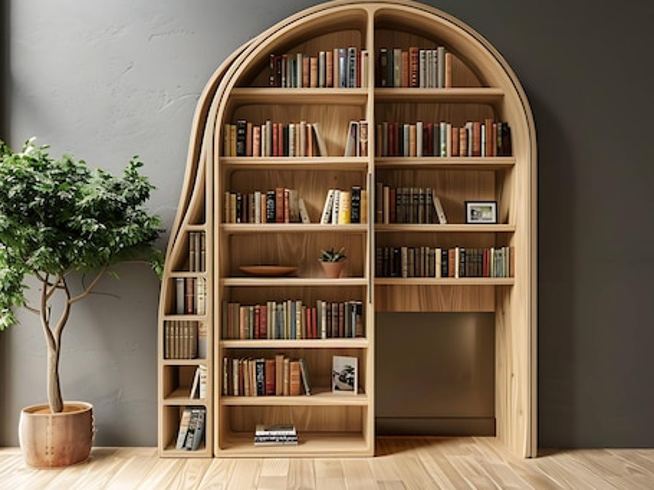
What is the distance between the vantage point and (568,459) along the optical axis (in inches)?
158

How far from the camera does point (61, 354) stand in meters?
4.16

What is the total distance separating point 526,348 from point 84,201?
2.39 m

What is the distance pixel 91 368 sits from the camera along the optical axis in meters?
4.16

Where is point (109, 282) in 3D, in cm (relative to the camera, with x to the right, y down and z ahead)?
(-123, 21, 418)

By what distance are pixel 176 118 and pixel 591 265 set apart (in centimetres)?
250

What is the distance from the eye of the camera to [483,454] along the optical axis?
4.02 m

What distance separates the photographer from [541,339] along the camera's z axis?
426 cm

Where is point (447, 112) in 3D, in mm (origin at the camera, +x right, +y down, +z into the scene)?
(700, -769, 4371)

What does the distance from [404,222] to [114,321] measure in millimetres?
1725

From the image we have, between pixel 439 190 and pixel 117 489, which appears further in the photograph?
pixel 439 190

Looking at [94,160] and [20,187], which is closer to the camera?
[20,187]

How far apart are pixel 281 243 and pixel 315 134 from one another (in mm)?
664

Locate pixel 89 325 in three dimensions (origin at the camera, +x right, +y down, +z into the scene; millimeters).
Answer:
(-1341, 455, 4164)

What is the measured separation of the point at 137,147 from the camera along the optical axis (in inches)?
165

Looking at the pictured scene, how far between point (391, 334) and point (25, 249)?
6.77 ft

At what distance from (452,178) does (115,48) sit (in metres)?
2.07

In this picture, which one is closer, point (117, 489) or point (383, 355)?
point (117, 489)

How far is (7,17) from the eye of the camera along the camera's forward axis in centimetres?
419

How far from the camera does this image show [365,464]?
12.5 feet

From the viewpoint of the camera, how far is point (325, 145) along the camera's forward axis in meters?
4.31
